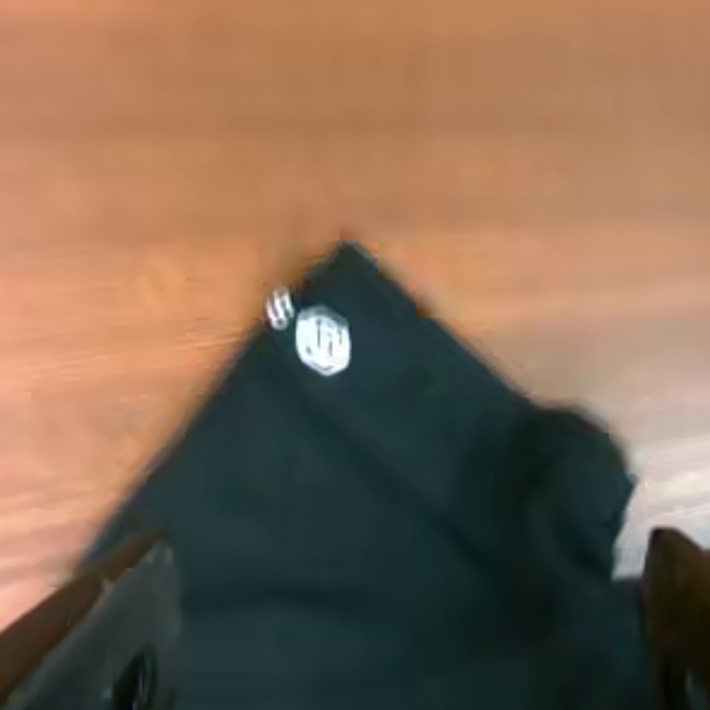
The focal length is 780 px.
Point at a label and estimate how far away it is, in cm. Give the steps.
Location: (323, 345)
Edges: (322, 306), (322, 374)
Apparent span = 374 − 306 = 68 px
Actual span ≈ 2.3 cm
Distance = focal length × actual span ÷ apparent span = 780 × 2.3 ÷ 68 = 26.4 cm
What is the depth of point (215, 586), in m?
0.236
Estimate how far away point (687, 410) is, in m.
0.313
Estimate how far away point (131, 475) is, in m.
0.239
